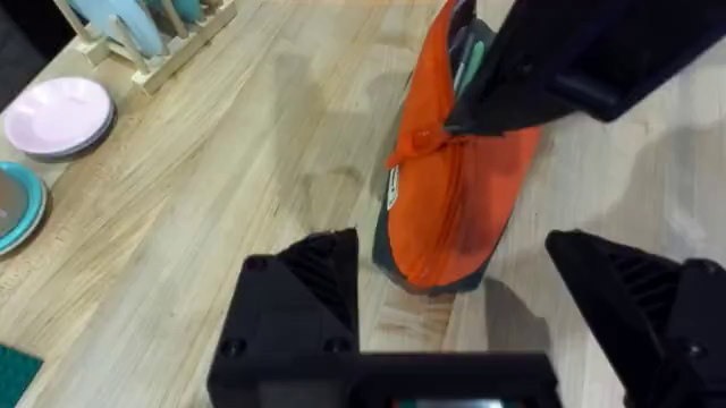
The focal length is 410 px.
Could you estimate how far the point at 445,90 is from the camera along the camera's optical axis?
244 millimetres

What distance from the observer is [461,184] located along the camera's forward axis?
0.229 m

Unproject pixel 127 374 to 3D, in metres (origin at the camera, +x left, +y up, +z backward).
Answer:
(0.148, -0.106, -0.262)

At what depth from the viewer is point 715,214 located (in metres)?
0.323

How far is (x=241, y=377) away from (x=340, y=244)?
65 mm

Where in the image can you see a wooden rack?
(174, 35)

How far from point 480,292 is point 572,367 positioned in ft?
0.240

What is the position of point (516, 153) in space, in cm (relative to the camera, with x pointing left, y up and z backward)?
(-10.2, 3.6, -26.9)

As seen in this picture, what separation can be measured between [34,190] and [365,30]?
31.2cm

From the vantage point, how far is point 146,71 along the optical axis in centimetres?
35.6

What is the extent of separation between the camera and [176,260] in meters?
0.297

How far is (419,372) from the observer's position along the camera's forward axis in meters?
0.087

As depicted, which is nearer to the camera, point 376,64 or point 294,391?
point 294,391

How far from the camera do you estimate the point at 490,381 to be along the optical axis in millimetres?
83

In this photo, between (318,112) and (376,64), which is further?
(376,64)

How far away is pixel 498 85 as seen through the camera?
0.418ft

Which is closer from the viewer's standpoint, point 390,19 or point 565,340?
point 565,340

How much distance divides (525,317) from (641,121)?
0.217 meters
